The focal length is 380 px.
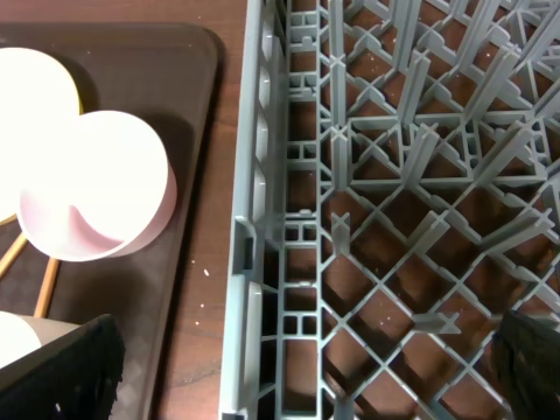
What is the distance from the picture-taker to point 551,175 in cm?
26.2

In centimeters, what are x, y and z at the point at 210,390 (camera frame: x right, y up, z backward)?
(-5.0, -13.1, -27.8)

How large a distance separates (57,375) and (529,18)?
15.44 inches

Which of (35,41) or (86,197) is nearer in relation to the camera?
(86,197)

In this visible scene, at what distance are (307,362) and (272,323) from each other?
3.8 centimetres

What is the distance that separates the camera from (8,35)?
15.93 inches

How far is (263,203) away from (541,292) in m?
0.197

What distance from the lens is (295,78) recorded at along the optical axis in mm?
327

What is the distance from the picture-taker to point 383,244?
0.284m

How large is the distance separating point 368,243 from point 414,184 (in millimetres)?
56

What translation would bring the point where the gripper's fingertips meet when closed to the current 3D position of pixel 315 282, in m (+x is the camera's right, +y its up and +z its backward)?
(0.021, -0.018, -0.178)

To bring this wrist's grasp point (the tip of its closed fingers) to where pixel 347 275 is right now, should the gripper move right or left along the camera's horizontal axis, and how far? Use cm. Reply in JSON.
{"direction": "right", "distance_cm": 4.6}

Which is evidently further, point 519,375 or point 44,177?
point 44,177

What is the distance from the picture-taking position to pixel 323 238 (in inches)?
11.26

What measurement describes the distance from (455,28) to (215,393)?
1.177ft

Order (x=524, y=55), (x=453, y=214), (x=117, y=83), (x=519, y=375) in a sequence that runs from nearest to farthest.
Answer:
1. (x=519, y=375)
2. (x=453, y=214)
3. (x=524, y=55)
4. (x=117, y=83)

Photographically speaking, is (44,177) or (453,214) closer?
(453,214)

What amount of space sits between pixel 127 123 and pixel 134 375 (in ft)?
0.629

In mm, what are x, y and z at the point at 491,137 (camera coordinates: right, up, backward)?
(166, 57, -285)

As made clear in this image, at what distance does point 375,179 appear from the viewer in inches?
11.62

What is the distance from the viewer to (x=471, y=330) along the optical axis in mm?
256

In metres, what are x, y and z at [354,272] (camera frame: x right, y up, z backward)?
(0.056, -0.047, -0.284)

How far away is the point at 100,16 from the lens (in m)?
0.404

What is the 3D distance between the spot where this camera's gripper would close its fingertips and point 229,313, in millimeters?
104

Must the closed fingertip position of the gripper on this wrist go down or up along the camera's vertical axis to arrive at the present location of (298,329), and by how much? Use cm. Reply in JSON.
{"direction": "down", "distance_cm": 5.0}

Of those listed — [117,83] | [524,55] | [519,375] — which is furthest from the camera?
[117,83]

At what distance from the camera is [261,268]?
0.769ft
